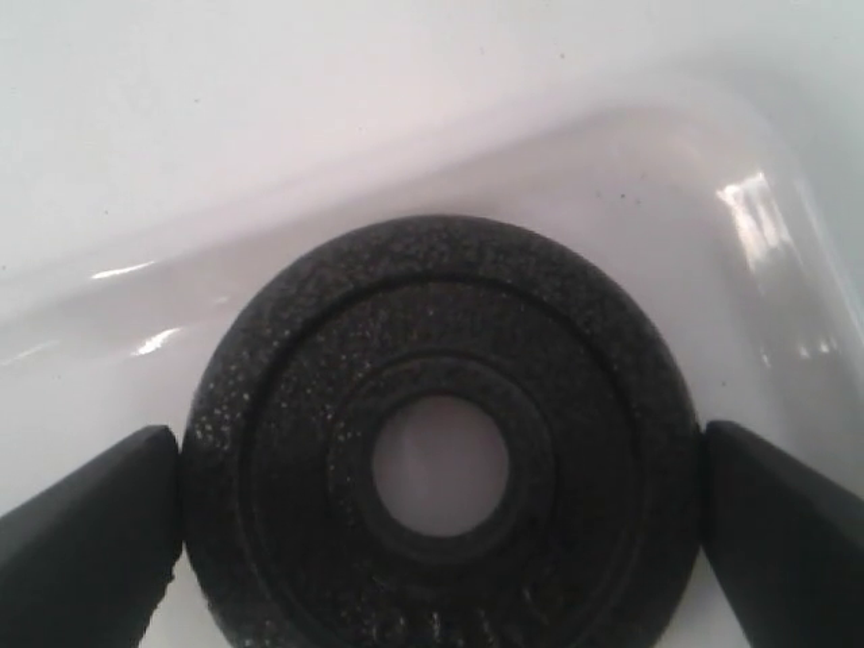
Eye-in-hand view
Which thirds line would the white tray at (635, 177) have to cross the centre of the frame to reach: left or right?
A) left
B) right
A)

A vertical line starts at the photo's centre and slides sideways. To reach a side edge without ever crossing the white tray at (635, 177), which way should it slide, right or left?
A) left
B) right
A)

